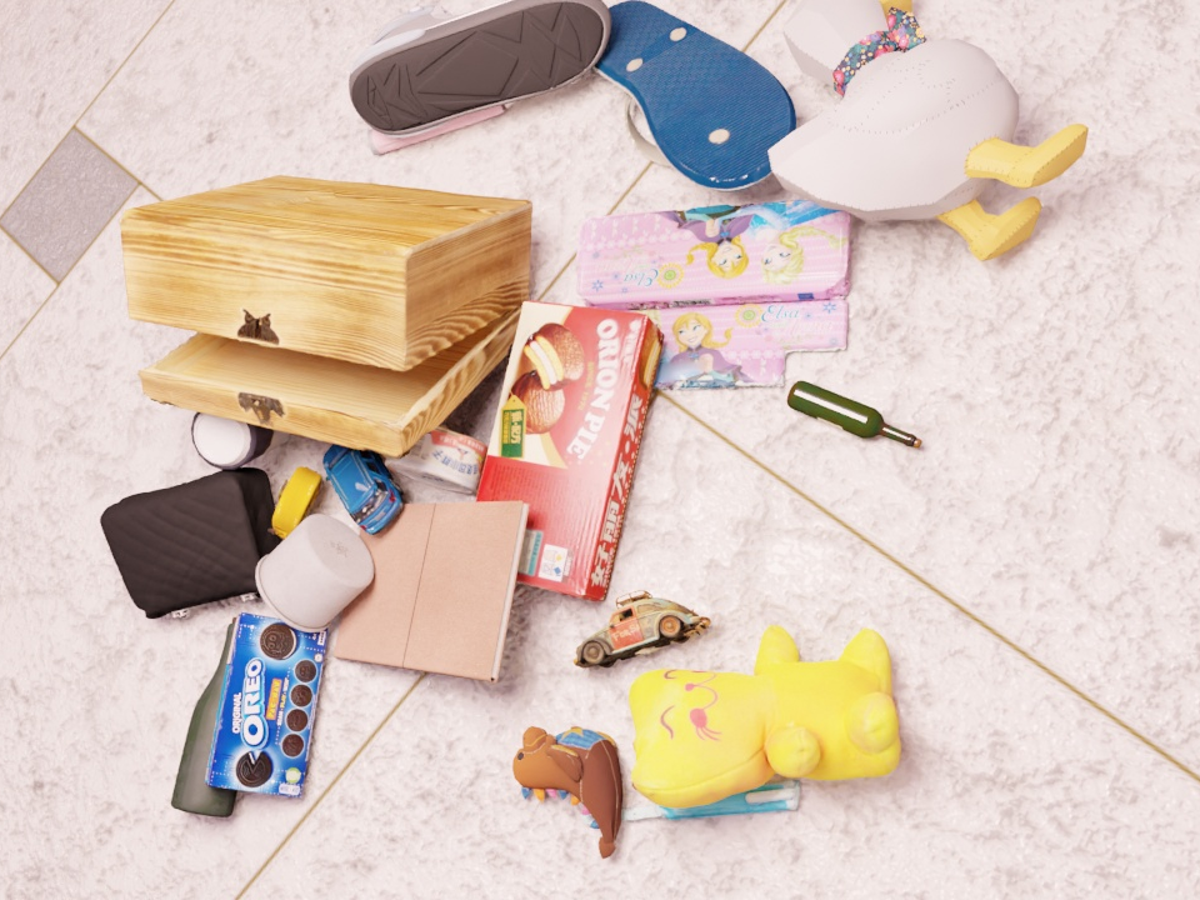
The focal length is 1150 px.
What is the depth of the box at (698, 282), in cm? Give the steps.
Opposite edges: (578, 290), (849, 290)
Actual size ≈ 23.0 cm
Size in pixels = 849 - 578 = 271 px
Distance = focal length · actual size / size in pixels = 1150 · 23.0 / 271 = 97.6 cm
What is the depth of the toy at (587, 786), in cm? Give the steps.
Opposite edges: (602, 734), (602, 857)
Actual size ≈ 9.6 cm
Size in pixels = 857 - 734 = 123 px
Distance = focal length · actual size / size in pixels = 1150 · 9.6 / 123 = 89.8 cm
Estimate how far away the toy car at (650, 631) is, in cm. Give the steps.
Opposite edges: (574, 663), (709, 618)
Actual size ≈ 11.3 cm
Size in pixels = √((709 - 574)² + (663 - 618)²) = 142 px
Distance = focal length · actual size / size in pixels = 1150 · 11.3 / 142 = 91.5 cm
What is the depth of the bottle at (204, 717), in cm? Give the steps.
Opposite edges: (235, 619), (196, 814)
Actual size ≈ 17.9 cm
Size in pixels = √((235 - 196)² + (814 - 619)²) = 199 px
Distance = focal length · actual size / size in pixels = 1150 · 17.9 / 199 = 103.4 cm
